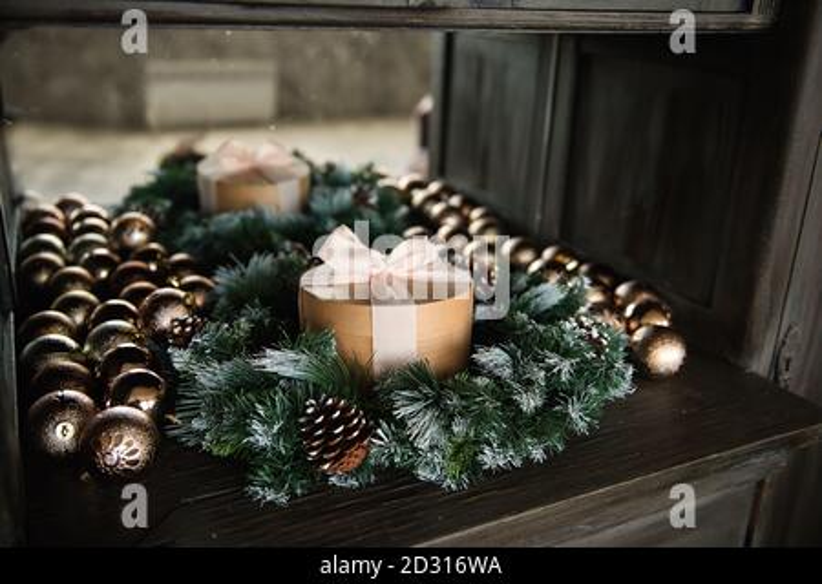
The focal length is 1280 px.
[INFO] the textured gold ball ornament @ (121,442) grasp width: 0.060m
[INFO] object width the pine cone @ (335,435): 0.052m
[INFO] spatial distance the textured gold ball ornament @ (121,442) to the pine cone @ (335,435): 0.168m
